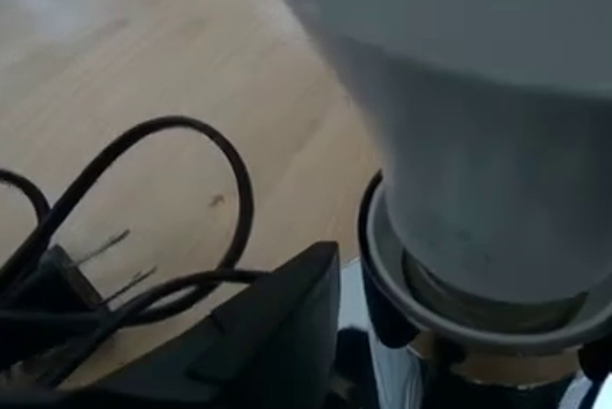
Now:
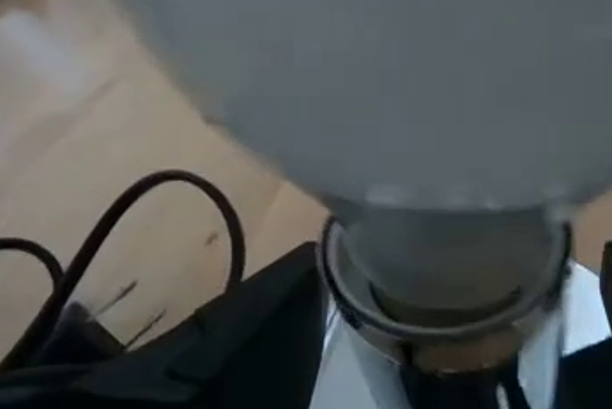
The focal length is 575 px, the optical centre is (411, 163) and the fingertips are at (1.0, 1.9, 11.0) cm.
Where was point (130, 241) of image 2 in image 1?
[126, 186]
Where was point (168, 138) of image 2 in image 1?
[181, 84]
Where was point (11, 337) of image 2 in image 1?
out of view
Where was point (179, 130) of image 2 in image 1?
[194, 75]
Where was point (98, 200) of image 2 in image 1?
[96, 139]
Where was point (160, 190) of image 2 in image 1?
[167, 134]
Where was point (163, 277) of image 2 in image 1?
[158, 232]
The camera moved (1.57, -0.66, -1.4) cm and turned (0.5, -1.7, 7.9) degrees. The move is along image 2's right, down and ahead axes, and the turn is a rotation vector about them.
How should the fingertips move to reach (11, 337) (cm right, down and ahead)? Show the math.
Match in image 1: out of view, so can't triangulate
Estimated depth ≈ 19.7 cm
Right of the camera ≈ -13.9 cm
Down from the camera ≈ 6.0 cm
From the fingertips = (right, down, depth) - fingertips = (-13.9, 6.0, 19.7) - (1.0, 1.9, 11.0) = (-14.9, 4.1, 8.7) cm
Between the fingers? no
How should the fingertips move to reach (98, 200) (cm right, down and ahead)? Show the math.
Match in image 1: (96, 139)
Lens distortion: small
Corrected for the turn = (96, 139) rotated by (-0.5, 1.7, -7.9) degrees = (118, 186)
Parallax in x = 118 - 98 = 20 px
Pixels from centre = 118 - 411 = -293 px
Depth = (focal length × move right - pixels from centre × move ahead) / parallax = (575 × 1.57 - (-293) × (-1.4)) / 20 = (902.75 - 410.2) / 20 = 492.55 / 20 = 24.6 cm
Right of the camera = (x - centre x) × depth / focal length = (98 - 411) × 24.6 / 575 = -13.4 cm
Down from the camera = (y - centre y) × depth / focal length = (200 - 163) × 24.6 / 575 = 1.6 cm
From the fingertips = (right, down, depth) - fingertips = (-13.4, 1.6, 24.6) - (1.0, 1.9, 11.0) = (-14.4, -0.3, 13.6) cm
Between the fingers? no
